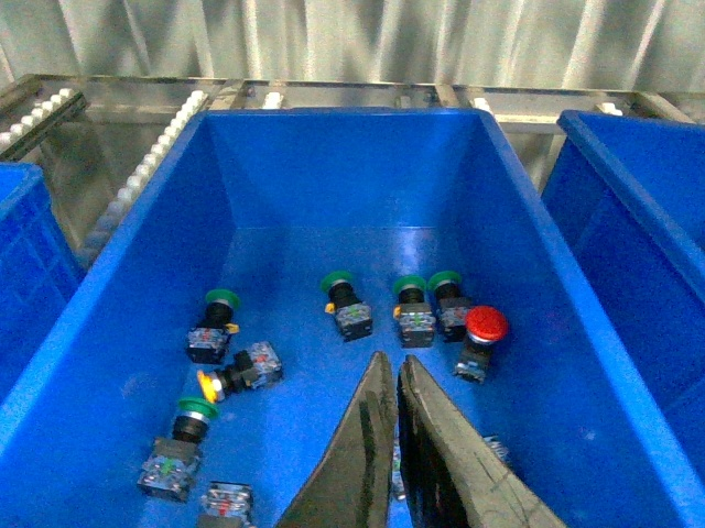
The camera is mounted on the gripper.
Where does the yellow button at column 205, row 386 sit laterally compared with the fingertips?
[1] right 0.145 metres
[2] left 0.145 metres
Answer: [2] left 0.145 metres
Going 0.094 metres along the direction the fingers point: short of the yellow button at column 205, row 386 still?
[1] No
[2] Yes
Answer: [2] Yes
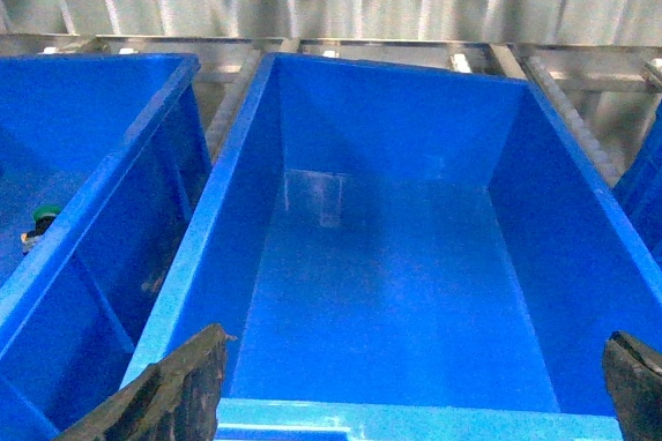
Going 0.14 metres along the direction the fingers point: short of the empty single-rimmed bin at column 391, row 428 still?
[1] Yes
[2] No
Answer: [2] No
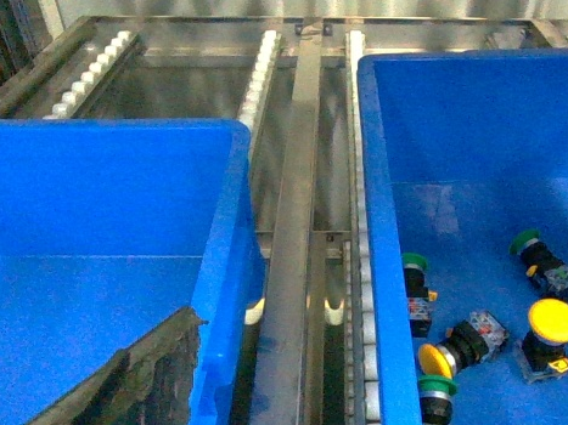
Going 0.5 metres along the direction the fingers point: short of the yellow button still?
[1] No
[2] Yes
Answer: [1] No
